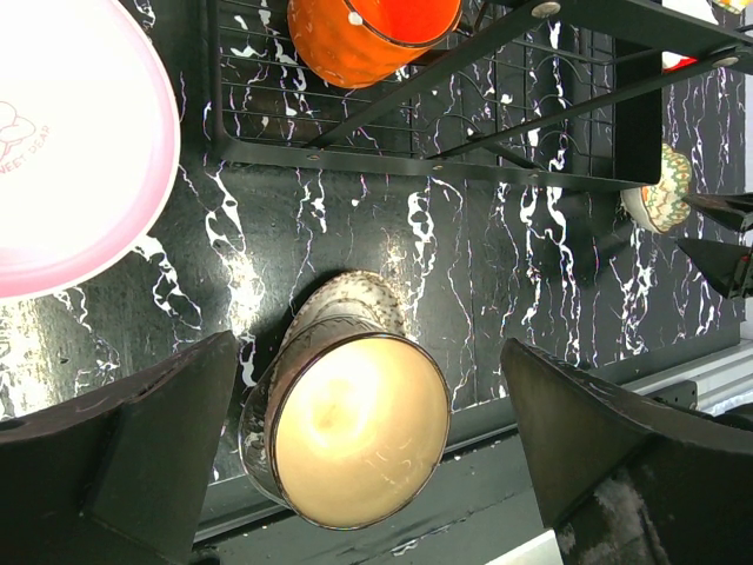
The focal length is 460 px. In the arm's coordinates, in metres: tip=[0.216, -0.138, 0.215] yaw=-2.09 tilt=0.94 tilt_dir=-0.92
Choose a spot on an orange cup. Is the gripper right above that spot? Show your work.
Orange cup: pixel (354, 41)
Going straight down, the gripper lands at: (237, 305)
Gap right in the image ≈ 0.047 m
Gap up in the image ≈ 0.159 m
Image right, in the arm's axes = (cos(yaw), sin(yaw)) = (cos(-2.09), sin(-2.09)) = (-0.496, -0.868)
Image up, in the arm's axes = (-sin(yaw), cos(yaw)) = (0.868, -0.496)
Move = gap right · image right + gap up · image up = 0.047 · (-0.496, -0.868) + 0.159 · (0.868, -0.496) = (0.115, -0.120) m
Goal = tip + move = (0.216, -0.138) + (0.115, -0.120) = (0.331, -0.258) m
Distance to move = √(0.115² + (-0.120)²) = 0.166 m
Lined up (within 0.02 m)? 0.166 ≥ 0.02, so no
